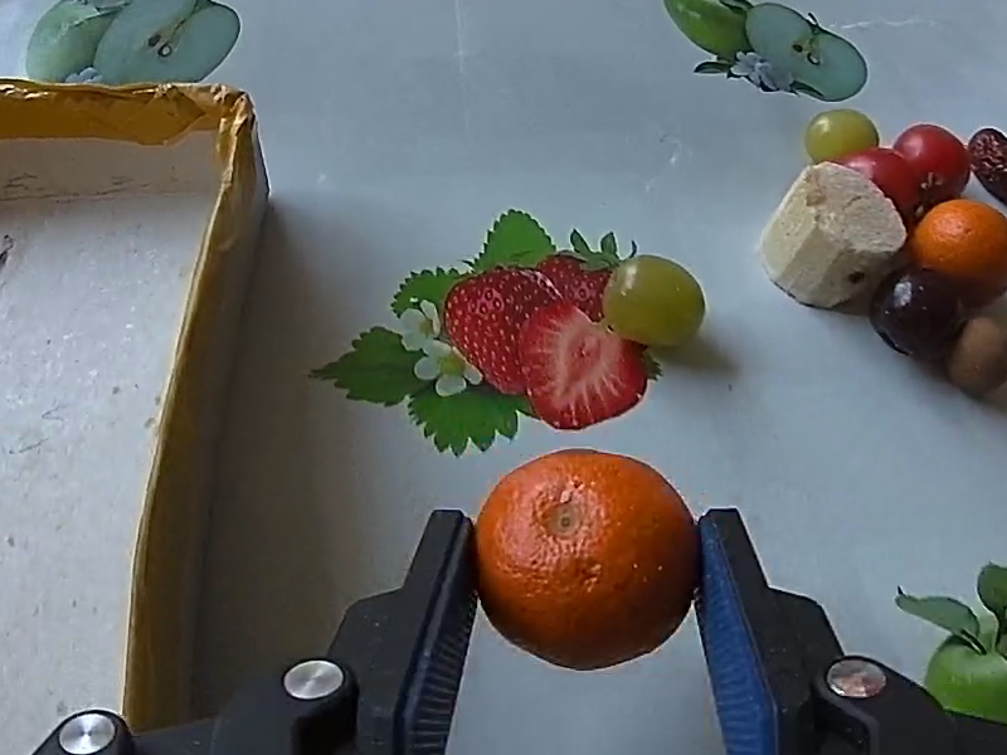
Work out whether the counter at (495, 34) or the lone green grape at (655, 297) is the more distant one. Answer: the counter
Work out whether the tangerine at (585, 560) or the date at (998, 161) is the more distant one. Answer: the date
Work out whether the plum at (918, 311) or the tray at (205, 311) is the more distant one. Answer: the plum
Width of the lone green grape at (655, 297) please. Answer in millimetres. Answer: about 27 mm
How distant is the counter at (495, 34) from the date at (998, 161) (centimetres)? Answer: about 19.3 cm
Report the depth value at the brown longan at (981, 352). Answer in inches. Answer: about 7.7 in
